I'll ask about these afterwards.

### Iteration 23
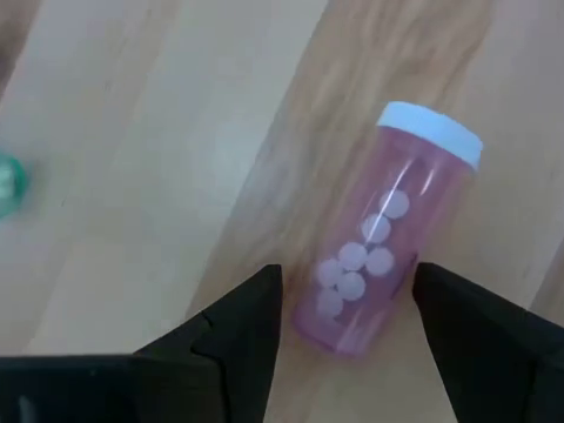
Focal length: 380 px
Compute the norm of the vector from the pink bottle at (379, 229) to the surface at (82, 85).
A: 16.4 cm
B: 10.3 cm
B
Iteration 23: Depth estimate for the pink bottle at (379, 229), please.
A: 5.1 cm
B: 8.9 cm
B

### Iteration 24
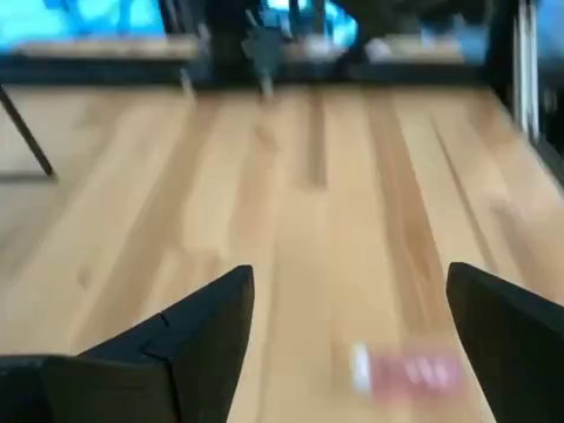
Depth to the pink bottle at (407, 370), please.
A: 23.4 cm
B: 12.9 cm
A
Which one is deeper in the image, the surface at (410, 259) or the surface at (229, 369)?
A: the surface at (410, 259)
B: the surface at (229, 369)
A
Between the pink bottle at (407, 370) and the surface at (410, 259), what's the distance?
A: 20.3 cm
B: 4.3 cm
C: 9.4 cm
C

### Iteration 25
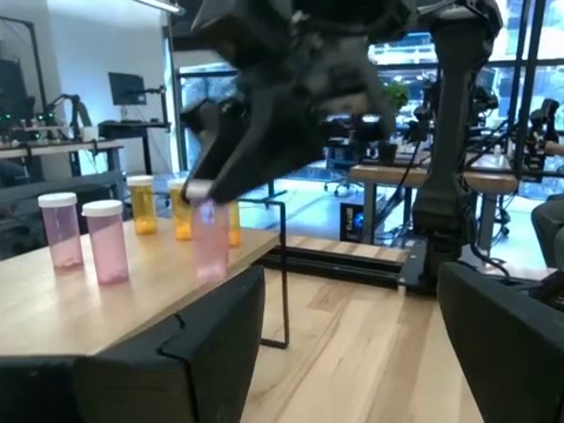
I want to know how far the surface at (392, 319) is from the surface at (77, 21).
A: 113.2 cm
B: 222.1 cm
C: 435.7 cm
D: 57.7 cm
C

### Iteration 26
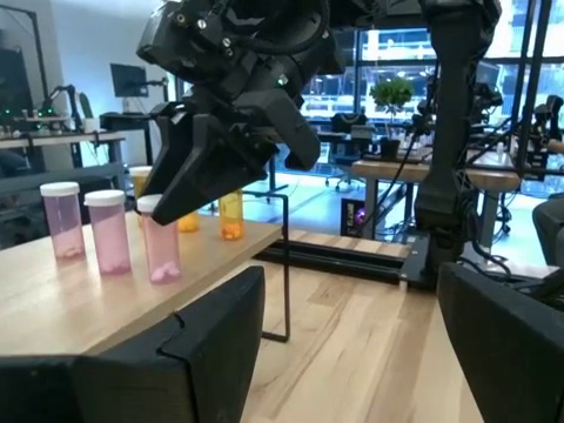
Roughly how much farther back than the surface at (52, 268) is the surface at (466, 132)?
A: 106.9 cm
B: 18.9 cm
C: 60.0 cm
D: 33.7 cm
B
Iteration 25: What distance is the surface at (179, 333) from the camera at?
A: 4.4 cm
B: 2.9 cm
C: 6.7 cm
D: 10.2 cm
C
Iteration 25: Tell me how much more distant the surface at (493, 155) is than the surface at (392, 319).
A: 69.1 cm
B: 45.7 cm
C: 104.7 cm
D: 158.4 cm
D
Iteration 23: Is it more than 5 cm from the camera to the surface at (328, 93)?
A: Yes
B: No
A
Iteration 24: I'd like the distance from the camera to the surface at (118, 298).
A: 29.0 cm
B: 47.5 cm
A
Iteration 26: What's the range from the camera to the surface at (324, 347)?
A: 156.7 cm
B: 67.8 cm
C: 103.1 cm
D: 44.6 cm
D
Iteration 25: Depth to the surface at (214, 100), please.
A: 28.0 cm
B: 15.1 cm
A
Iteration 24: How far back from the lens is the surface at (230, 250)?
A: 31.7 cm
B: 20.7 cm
A
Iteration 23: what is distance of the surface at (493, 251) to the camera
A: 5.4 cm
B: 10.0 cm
B
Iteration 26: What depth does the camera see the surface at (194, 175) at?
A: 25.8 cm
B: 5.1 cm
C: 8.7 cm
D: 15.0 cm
A
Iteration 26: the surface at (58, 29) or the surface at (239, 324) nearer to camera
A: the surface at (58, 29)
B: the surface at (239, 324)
B
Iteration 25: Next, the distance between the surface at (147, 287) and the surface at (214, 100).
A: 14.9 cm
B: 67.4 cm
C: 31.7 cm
A
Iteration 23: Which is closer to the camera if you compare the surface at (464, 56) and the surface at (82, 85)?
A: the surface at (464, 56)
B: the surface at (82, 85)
A
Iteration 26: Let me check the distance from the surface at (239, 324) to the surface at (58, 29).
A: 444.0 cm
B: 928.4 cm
A
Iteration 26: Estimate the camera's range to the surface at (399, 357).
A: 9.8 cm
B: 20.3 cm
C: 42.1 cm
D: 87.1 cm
C
